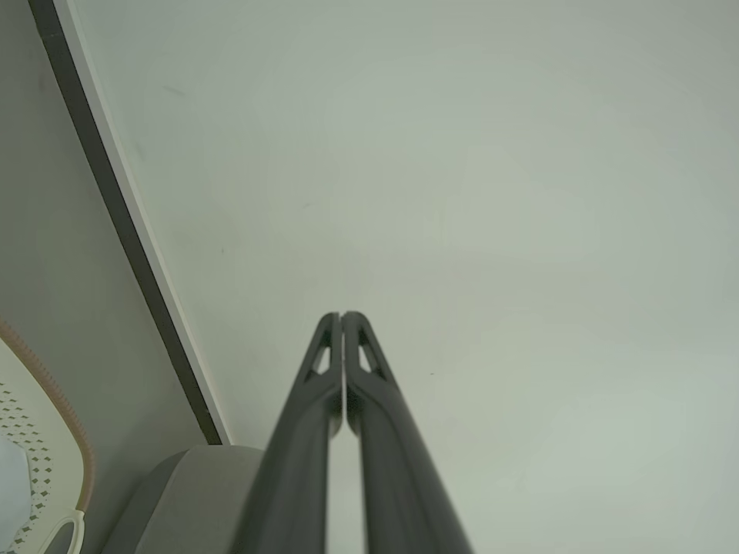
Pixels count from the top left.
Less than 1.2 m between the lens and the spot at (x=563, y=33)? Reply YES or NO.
YES.
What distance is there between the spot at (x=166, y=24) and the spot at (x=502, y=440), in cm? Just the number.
108.4
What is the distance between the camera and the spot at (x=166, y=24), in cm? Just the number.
53.3
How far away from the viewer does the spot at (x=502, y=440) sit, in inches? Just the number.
36.9
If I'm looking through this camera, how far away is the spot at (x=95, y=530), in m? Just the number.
0.552
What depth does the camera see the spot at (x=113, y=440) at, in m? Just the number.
0.620
